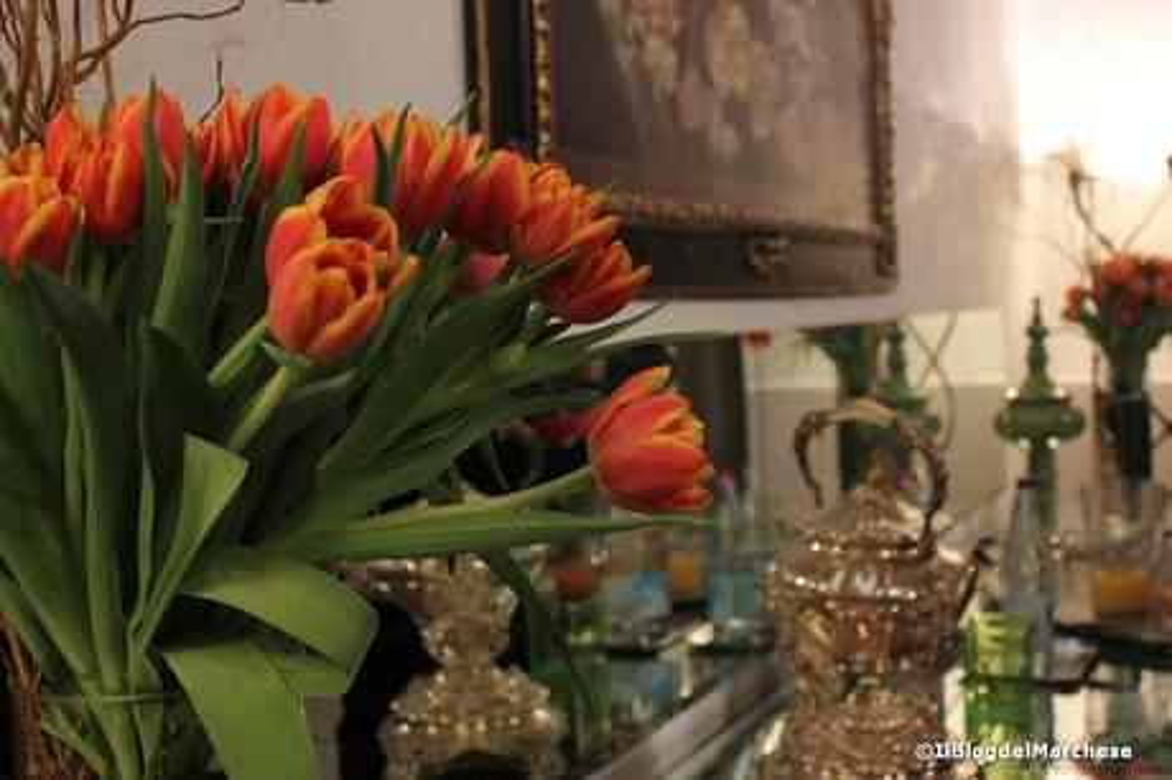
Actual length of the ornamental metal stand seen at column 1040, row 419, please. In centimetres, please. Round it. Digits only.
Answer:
42
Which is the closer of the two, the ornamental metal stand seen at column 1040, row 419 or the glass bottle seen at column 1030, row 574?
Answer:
glass bottle
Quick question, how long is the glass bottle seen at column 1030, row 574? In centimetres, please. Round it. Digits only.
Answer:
26
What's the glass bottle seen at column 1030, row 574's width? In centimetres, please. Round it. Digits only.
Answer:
7
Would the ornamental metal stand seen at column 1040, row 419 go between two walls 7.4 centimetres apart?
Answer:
Nope
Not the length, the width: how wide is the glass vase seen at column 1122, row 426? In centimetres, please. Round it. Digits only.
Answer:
10
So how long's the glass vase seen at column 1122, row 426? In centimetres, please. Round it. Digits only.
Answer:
27
